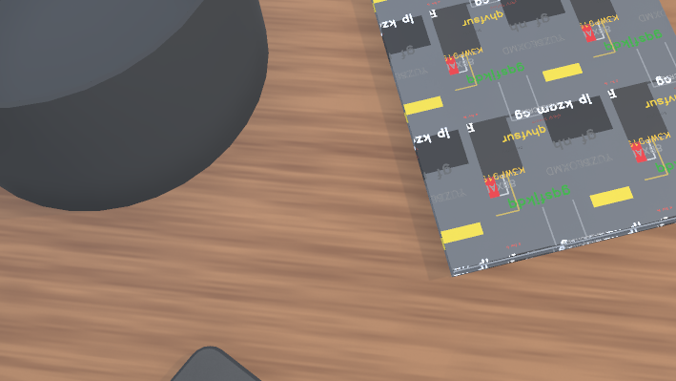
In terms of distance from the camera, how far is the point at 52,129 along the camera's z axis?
427 millimetres

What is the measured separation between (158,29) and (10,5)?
0.102m

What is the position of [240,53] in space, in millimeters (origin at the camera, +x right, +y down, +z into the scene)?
(-52, -73, 483)

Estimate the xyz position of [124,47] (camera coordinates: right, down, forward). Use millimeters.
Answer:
(-130, -87, 554)

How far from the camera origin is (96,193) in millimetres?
490

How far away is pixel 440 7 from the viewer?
1.758 ft

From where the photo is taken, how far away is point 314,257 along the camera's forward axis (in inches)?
19.02

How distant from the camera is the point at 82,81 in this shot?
54.6 centimetres

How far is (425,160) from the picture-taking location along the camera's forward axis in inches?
19.34

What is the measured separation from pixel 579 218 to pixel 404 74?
0.424ft

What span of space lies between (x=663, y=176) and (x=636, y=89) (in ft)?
0.179

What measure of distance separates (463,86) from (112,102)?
19.7 cm

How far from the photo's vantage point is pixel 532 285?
46.4 cm

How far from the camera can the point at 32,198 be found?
50.6 cm

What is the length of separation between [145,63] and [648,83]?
0.273 metres

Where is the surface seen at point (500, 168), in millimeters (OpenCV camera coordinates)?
(87, -12, 484)

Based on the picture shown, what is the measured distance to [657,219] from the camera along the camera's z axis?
462 mm
